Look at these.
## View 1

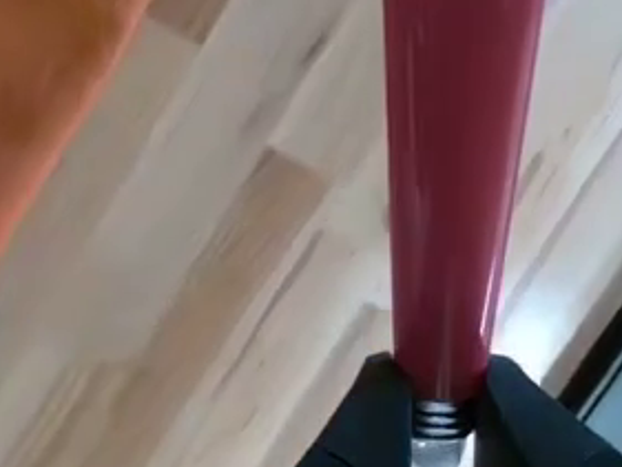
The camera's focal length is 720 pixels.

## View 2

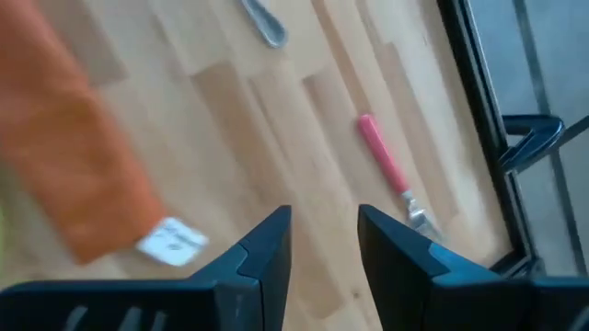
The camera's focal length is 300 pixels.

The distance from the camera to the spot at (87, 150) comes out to 0.228 metres.
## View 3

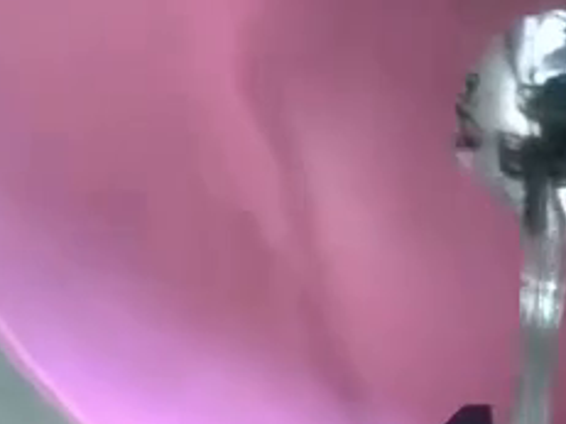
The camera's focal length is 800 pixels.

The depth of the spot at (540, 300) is 0.113 metres.
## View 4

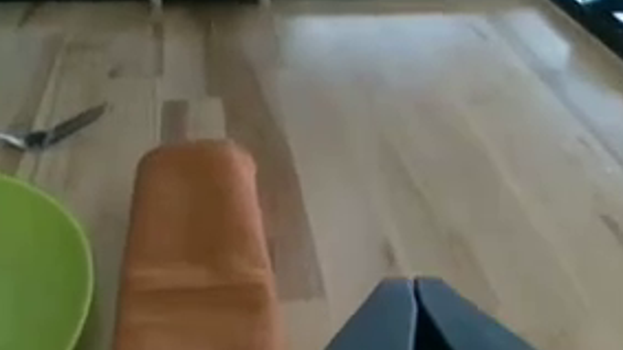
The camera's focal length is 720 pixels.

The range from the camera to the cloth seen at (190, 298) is 0.344 metres.
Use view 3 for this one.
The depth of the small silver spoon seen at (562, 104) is 0.118 metres.
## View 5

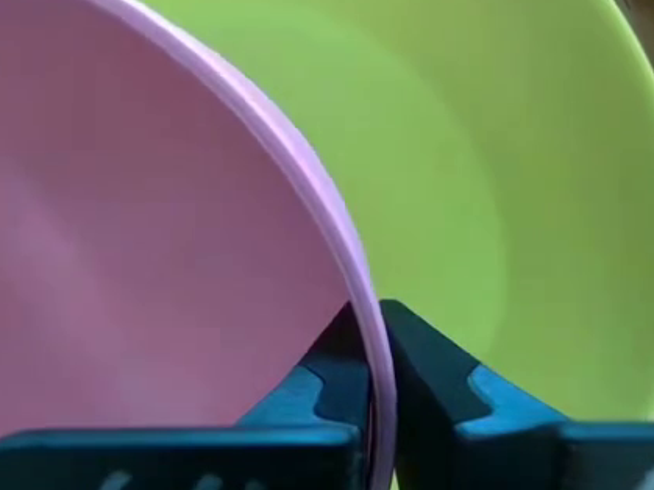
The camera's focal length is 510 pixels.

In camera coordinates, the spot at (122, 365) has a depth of 0.126 metres.
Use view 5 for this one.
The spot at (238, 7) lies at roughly 0.151 metres from the camera.
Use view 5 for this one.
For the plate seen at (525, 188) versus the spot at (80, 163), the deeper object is the plate seen at (525, 188).
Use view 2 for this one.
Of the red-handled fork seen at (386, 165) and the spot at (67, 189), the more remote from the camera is the red-handled fork seen at (386, 165).
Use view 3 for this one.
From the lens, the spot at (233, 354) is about 0.135 metres away.
